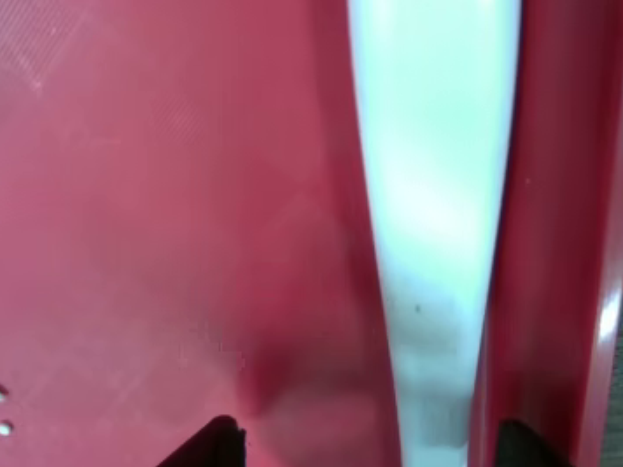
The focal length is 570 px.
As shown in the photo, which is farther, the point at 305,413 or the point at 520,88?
the point at 305,413

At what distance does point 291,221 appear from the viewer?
9.2 centimetres

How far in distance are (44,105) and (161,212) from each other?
2.2 cm

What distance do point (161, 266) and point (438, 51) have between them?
5.6 cm

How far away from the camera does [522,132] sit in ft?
0.261

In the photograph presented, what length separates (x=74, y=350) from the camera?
0.103 meters

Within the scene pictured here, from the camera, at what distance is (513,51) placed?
72 mm

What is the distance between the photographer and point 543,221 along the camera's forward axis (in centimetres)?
8.2

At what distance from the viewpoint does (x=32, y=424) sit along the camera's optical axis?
4.29 inches

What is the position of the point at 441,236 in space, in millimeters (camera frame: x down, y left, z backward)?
(1, -19, -81)

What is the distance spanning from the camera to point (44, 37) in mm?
83

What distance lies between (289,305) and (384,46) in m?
0.046

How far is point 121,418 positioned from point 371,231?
0.192 feet

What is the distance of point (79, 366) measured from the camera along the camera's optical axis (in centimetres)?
10.4

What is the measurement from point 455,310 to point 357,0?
0.153 feet

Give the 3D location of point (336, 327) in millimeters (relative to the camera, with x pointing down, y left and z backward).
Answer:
(16, -5, -99)

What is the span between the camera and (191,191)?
91 mm

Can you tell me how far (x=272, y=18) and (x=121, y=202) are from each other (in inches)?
1.44

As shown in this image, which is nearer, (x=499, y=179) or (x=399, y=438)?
(x=499, y=179)

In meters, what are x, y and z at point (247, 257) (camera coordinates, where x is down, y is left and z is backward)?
(0.004, 0.010, -0.094)

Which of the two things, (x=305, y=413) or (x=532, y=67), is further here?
(x=305, y=413)
